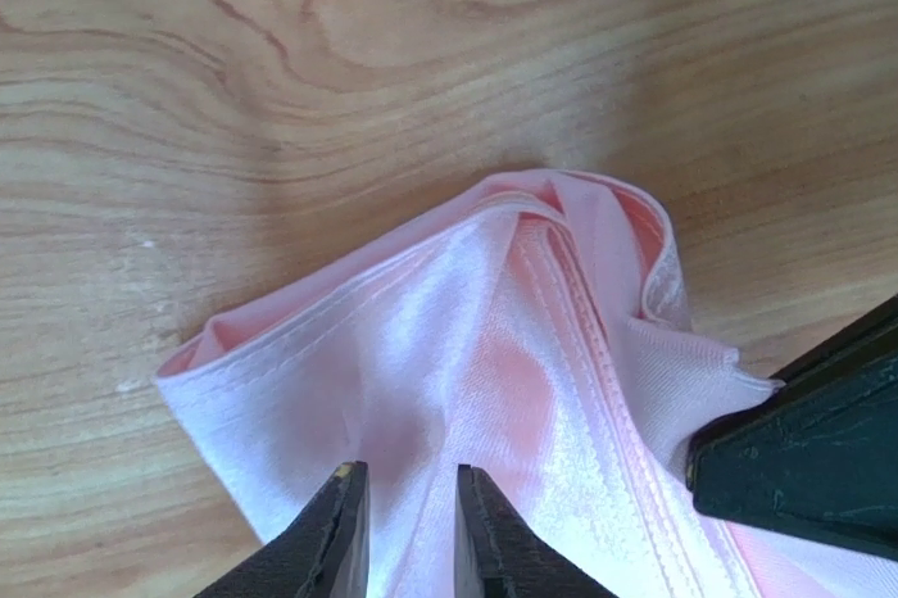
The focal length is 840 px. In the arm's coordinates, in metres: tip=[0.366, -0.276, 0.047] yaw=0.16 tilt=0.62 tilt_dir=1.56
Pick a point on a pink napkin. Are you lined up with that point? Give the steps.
Pink napkin: pixel (486, 344)
Going straight down, the gripper lands at: (398, 443)
Error right in the picture ~ 0.018 m
Error up in the picture ~ 0.021 m
Picture right, in the arm's axes = (cos(yaw), sin(yaw)) = (cos(0.16), sin(0.16)) = (0.987, 0.159)
Picture up, in the arm's axes = (-sin(yaw), cos(yaw)) = (-0.159, 0.987)
Move = error right * picture right + error up * picture up = 0.018 * (0.987, 0.159) + 0.021 * (-0.159, 0.987) = (0.014, 0.024) m
New position = tip + move = (0.366, -0.276) + (0.014, 0.024) = (0.380, -0.252) m
Length of the move = sqrt(0.014**2 + 0.024**2) = 0.028 m
Lined up (within 0.02 m)? 0.028 >= 0.02, so no
